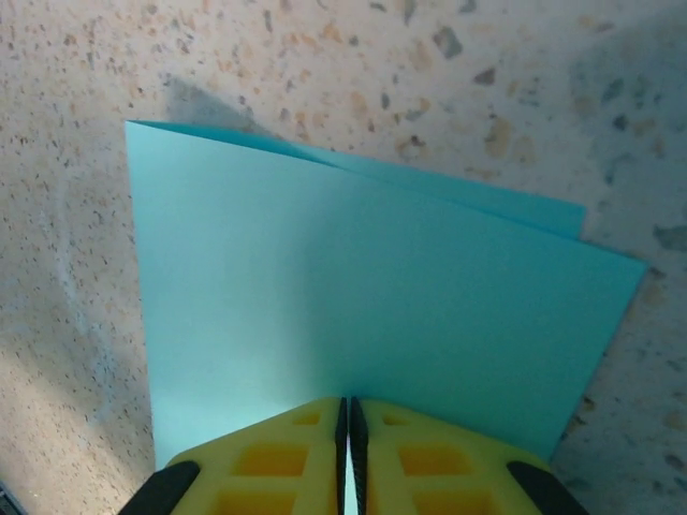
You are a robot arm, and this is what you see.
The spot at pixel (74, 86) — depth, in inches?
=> 4.7 in
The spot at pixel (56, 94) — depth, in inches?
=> 5.0 in
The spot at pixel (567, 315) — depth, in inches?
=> 2.4 in
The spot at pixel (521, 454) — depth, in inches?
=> 2.5 in
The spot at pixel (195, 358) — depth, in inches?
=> 4.4 in
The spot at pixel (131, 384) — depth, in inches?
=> 6.2 in
